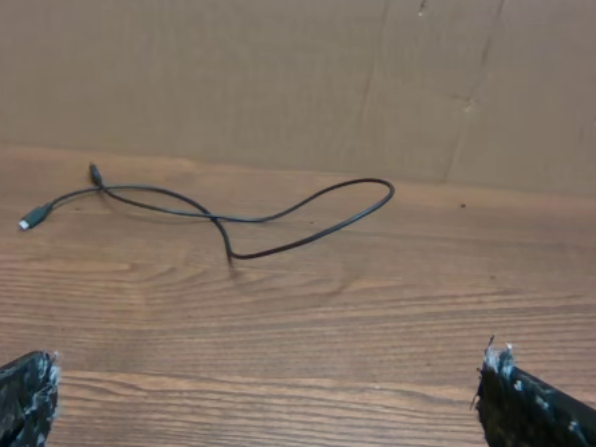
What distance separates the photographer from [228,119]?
0.589 meters

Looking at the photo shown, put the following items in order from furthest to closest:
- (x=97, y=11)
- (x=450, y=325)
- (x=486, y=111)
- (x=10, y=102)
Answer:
(x=486, y=111) → (x=10, y=102) → (x=97, y=11) → (x=450, y=325)

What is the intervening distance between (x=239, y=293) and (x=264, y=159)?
28.8 centimetres

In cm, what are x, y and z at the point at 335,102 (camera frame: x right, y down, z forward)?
(5.0, -16.3, 59.1)

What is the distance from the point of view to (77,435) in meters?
0.245

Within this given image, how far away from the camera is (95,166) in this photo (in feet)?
1.752

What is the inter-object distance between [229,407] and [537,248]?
416 millimetres

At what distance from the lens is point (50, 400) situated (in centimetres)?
9.1

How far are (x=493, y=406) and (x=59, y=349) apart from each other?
294mm

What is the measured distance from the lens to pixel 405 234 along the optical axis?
0.504m

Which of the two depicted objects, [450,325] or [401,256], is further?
[401,256]

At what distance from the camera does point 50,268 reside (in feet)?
1.205

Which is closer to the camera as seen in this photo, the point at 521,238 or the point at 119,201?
the point at 119,201

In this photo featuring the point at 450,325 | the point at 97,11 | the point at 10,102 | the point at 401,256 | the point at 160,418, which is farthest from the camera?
the point at 10,102

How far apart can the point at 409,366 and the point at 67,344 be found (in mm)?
251

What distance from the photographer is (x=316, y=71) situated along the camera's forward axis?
1.867 ft

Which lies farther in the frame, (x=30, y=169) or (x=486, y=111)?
(x=486, y=111)

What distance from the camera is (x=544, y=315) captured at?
0.410 m

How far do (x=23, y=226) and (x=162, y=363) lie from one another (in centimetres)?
22.7

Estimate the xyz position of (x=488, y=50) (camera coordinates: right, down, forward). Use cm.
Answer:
(24.7, -22.6, 57.7)

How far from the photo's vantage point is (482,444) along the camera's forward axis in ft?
0.927

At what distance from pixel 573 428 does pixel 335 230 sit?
16.52 inches

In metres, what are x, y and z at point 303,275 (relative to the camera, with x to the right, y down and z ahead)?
(0.005, 0.049, 0.412)
